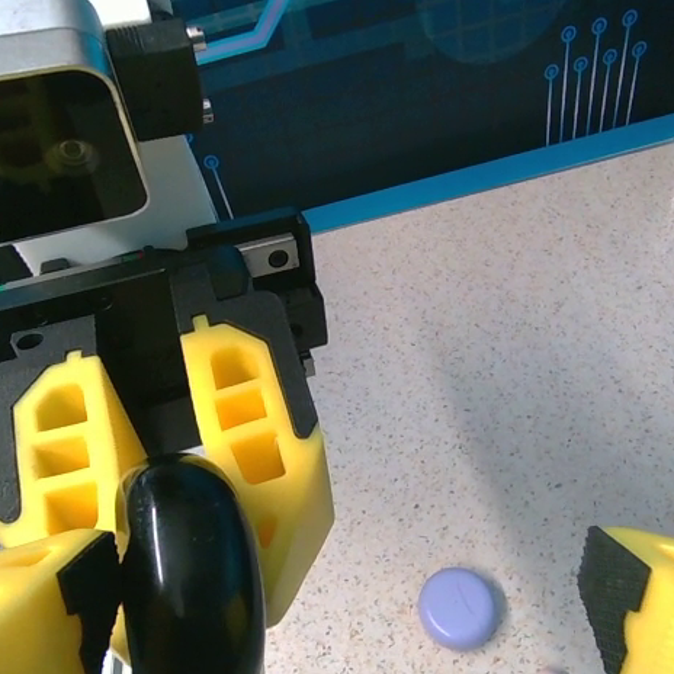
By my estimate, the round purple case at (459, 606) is 35.4 centimeters from the camera.
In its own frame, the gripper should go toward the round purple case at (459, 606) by 7.1 centimeters to the right and 23.0 centimeters down.
